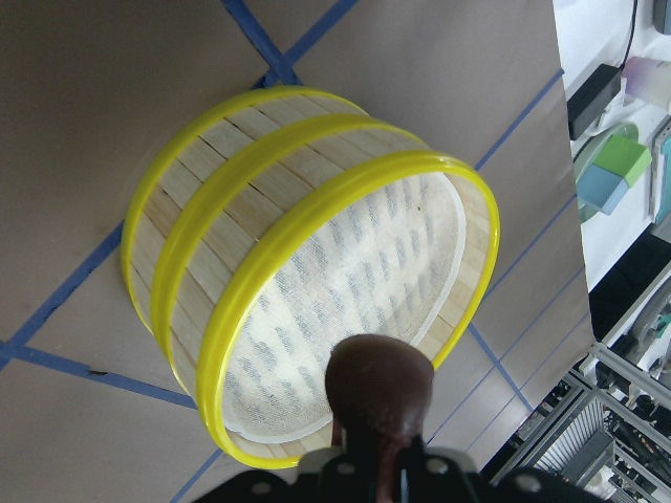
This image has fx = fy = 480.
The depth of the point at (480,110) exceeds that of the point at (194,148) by 178 mm.
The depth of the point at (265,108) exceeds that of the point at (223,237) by 50 mm.
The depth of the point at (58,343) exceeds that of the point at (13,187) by 62 mm.
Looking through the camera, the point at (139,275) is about 286 mm away.
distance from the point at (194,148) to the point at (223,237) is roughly 71 mm
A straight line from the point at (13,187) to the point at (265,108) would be 139 mm long.
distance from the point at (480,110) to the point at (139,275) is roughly 332 mm
